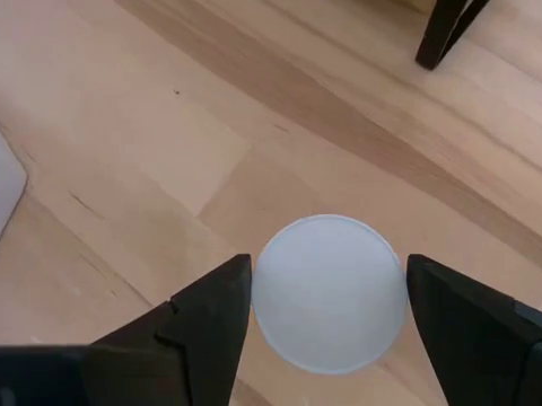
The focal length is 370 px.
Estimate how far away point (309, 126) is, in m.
0.189
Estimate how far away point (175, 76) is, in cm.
20.0
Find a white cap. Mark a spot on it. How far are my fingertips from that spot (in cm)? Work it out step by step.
Where the fingertips would meet: pixel (334, 267), depth ≈ 10.9 cm
White cap: pixel (328, 282), depth ≈ 10.6 cm
Ahead = object depth - fingertip depth = 10.6 - 10.9 = -0.3 cm
Right of the fingertips ≈ -0.2 cm
Down from the fingertips ≈ 0.4 cm
Distance = √(ahead² + right² + down²) = √((-0.3)² + (-0.2)² + 0.4²) = 0.5 cm
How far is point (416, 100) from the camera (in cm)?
18.7
